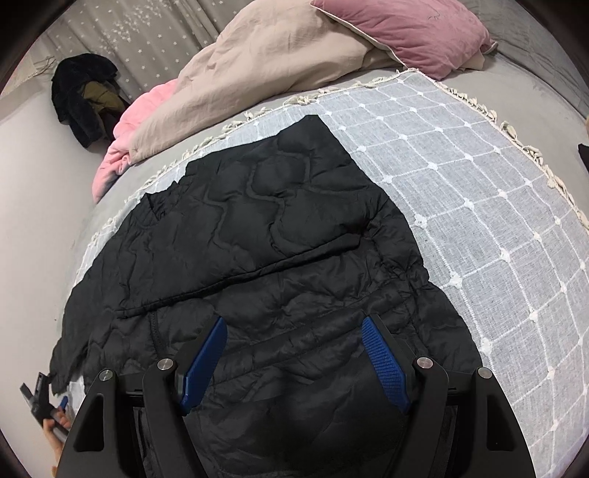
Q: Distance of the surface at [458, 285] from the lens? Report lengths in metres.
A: I'd say 0.166 m.
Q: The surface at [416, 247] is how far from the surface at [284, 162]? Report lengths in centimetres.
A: About 18.3 cm apart.
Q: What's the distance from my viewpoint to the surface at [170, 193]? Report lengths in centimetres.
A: Roughly 35.5 cm from the viewpoint.
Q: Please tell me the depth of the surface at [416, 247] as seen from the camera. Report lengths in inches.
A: The depth is 7.2 in.
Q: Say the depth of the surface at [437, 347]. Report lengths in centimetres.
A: Roughly 13.6 cm from the viewpoint.
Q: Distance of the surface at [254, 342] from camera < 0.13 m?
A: no
